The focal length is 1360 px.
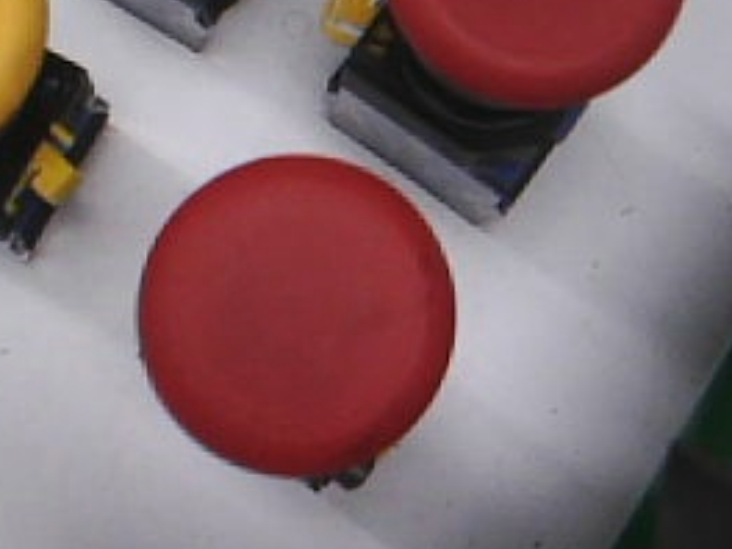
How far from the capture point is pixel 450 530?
0.766 feet

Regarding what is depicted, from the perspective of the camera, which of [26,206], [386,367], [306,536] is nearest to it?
[386,367]

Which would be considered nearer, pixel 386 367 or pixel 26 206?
pixel 386 367

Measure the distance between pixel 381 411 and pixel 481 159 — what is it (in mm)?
67

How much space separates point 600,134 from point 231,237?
10.6 centimetres

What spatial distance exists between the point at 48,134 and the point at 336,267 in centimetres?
6.3

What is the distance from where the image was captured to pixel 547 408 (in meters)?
0.238

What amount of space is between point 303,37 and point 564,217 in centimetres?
5.7

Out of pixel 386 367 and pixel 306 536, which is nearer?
pixel 386 367

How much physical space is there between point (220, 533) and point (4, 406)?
0.043 metres

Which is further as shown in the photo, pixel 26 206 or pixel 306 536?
pixel 306 536

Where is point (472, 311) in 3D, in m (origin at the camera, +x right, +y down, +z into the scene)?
(0.019, 0.007, 0.240)

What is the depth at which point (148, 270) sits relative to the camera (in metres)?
0.163

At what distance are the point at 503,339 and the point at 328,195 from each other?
84 millimetres

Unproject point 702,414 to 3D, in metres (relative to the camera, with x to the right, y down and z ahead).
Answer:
(0.043, 0.018, 0.177)

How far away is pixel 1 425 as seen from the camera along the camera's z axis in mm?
229

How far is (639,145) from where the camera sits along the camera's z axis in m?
0.247

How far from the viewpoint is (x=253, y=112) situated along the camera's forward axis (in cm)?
24.2

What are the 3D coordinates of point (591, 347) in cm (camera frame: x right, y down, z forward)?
(3.9, 1.3, 24.1)

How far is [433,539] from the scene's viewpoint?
0.233 metres

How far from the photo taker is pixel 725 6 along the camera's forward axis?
253 mm

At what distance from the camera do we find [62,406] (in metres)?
0.230

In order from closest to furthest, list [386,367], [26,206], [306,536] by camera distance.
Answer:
[386,367], [26,206], [306,536]
